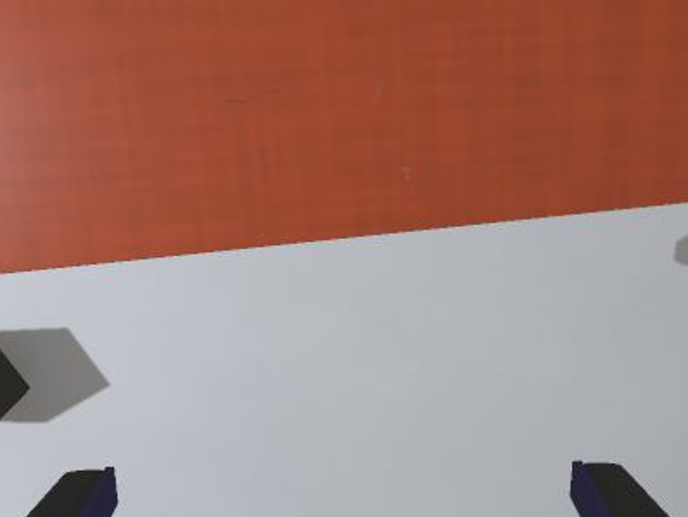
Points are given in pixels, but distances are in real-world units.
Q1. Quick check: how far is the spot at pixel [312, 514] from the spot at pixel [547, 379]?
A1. That's roughly 78 mm.

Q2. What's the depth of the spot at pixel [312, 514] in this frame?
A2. 207 mm, roughly.

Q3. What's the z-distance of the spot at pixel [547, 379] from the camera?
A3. Maybe 193 mm.

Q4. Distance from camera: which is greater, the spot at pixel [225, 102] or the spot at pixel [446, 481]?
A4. The more distant is the spot at pixel [446, 481].

